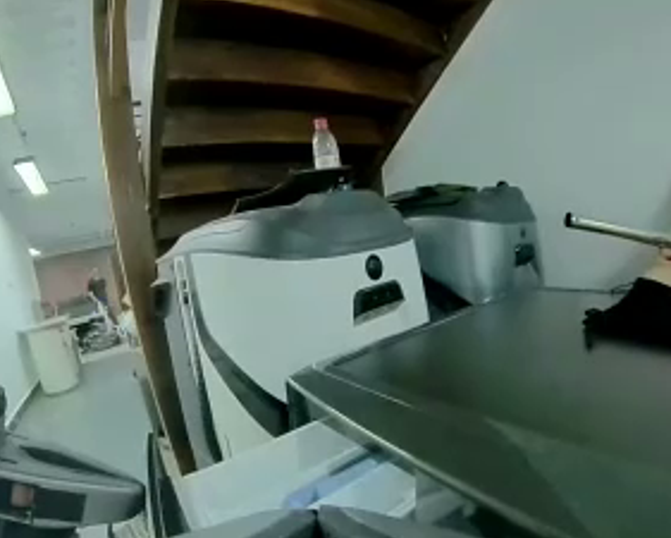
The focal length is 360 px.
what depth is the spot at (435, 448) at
0.199 meters
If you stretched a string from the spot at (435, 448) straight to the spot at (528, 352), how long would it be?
0.190 meters
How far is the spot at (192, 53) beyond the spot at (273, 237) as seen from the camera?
0.470 meters
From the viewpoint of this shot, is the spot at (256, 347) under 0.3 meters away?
nope
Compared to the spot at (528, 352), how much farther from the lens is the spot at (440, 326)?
0.146 meters
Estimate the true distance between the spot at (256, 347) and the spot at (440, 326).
0.350 meters
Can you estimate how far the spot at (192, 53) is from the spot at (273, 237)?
0.911 meters
